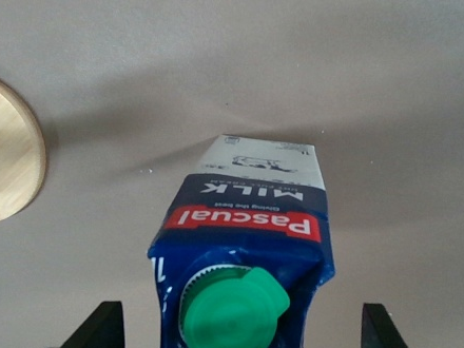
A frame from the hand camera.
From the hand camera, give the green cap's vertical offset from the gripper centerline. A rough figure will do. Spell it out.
Twenty-three millimetres up.
